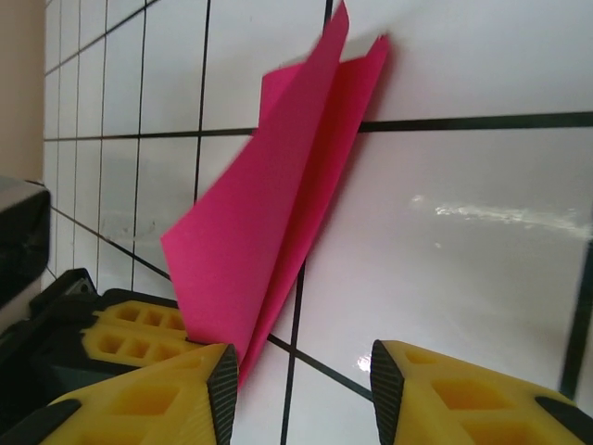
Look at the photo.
Question: Before grasping the paper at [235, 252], should you move the gripper right? True or false?
Answer: false

Question: How much more must the gripper move forward for its fingers to be level with the paper? Round it.
Answer: about 4 centimeters

